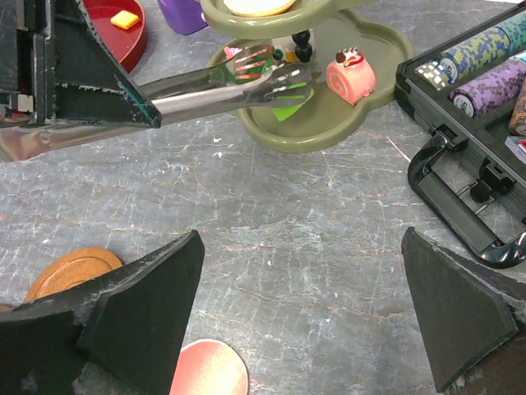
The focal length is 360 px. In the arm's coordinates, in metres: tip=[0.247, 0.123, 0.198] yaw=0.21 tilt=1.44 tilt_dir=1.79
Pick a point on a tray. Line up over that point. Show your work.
Tray: at (328, 118)
Spot straight below the gripper: (334, 332)
Offset right in the image ≈ 0.005 m
Offset up in the image ≈ 0.244 m
Image right, in the arm's axes = (cos(yaw), sin(yaw)) = (cos(0.21), sin(0.21)) = (0.978, 0.208)
Image up, in the arm's axes = (-sin(yaw), cos(yaw)) = (-0.208, 0.978)
Move = offset right × image right + offset up × image up = 0.005 × (0.978, 0.208) + 0.244 × (-0.208, 0.978) = (-0.046, 0.240) m
Goal = tip + move = (0.247, 0.123) + (-0.046, 0.240) = (0.201, 0.363) m
Length of the move = √((-0.046)² + 0.240²) = 0.244 m
Already lined up (within 0.02 m)? 0.244 ≥ 0.02, so no
